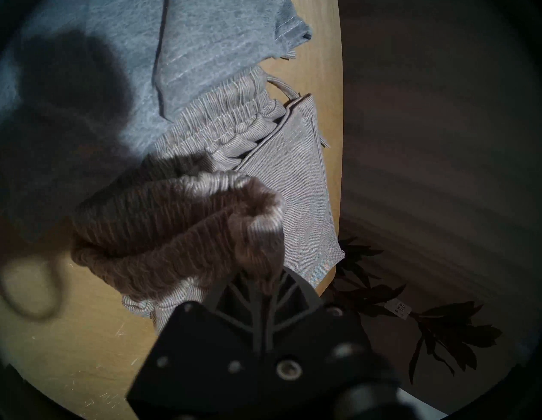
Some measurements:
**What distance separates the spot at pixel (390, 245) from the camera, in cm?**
113.8 cm

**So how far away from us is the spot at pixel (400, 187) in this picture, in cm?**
85.6 cm

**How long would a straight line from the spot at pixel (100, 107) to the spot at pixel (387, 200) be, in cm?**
107.2 cm

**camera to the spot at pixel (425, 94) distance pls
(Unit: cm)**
57.2 cm

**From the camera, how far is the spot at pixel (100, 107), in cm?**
7.2 cm

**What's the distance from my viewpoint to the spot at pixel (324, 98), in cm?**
24.1 cm

